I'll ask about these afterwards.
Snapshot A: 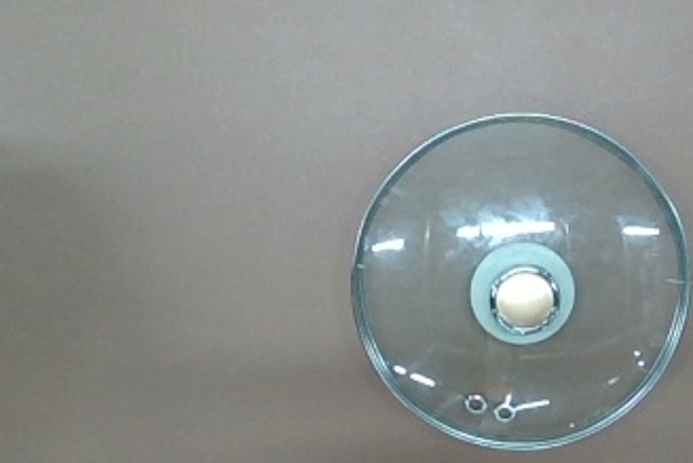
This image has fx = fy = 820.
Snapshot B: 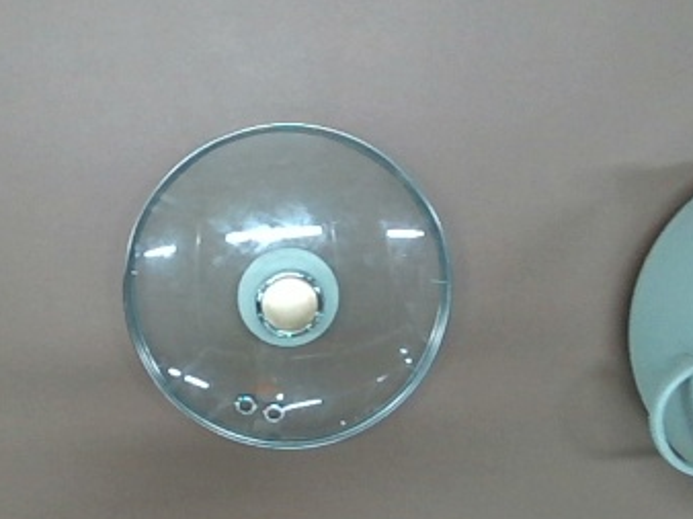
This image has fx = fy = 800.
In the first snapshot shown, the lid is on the right.
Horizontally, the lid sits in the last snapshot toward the left.
